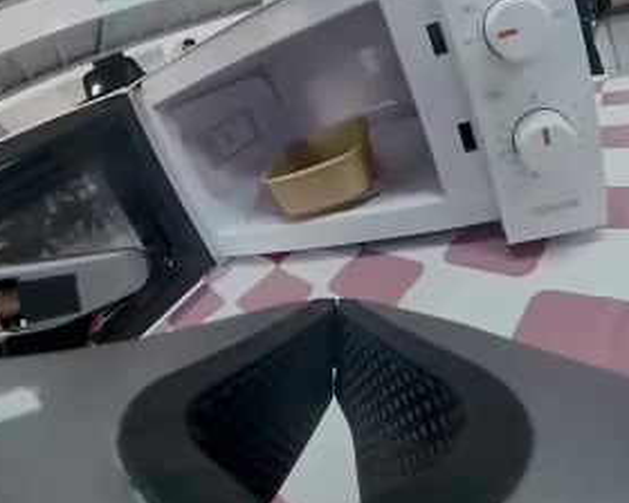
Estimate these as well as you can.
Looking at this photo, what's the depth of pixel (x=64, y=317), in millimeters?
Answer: 158
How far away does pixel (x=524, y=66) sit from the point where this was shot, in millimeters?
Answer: 158
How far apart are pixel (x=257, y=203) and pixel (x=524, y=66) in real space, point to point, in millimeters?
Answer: 371
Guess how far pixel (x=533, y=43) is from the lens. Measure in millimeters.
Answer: 139
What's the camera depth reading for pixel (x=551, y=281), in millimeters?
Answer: 216
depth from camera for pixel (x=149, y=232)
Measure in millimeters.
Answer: 376
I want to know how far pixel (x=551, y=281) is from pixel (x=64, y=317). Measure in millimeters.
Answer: 295
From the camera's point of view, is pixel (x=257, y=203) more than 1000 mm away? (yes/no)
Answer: No
